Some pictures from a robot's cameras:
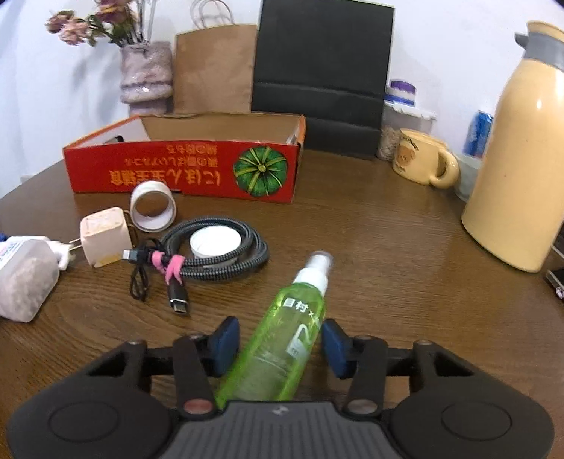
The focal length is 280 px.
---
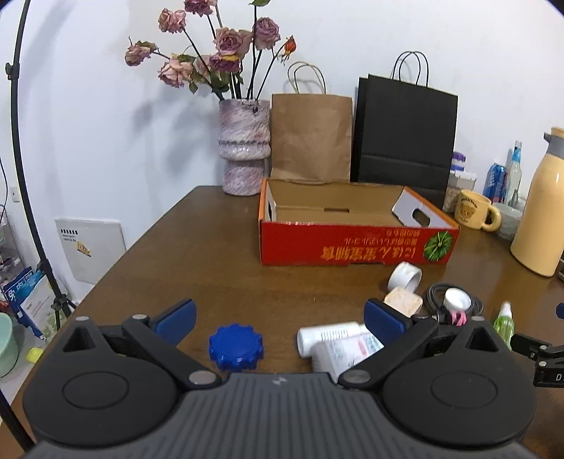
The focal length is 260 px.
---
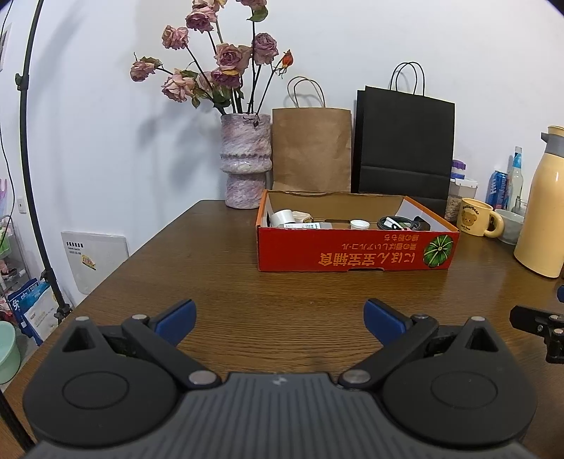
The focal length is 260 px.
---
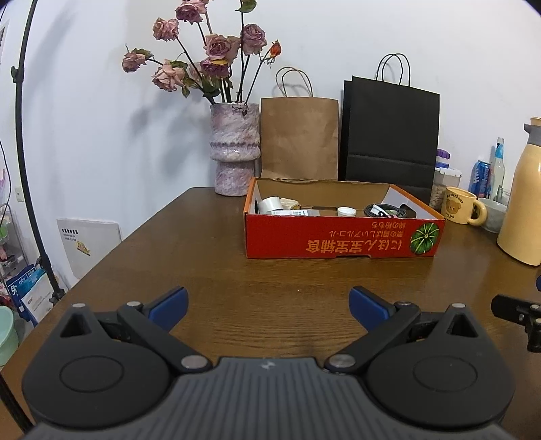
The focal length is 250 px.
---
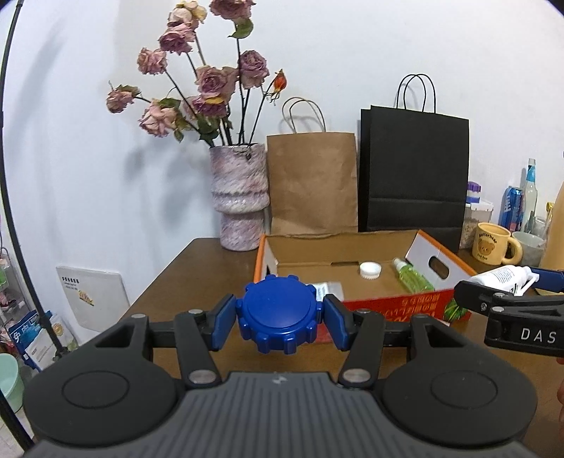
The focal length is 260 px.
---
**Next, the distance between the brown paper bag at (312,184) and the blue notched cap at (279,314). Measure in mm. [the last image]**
471 millimetres or so.

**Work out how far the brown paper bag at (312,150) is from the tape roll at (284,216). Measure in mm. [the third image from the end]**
roughly 250 millimetres

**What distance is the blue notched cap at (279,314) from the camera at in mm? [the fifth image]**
134 millimetres or so.

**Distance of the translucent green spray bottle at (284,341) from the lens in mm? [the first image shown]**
I'd say 115 millimetres.

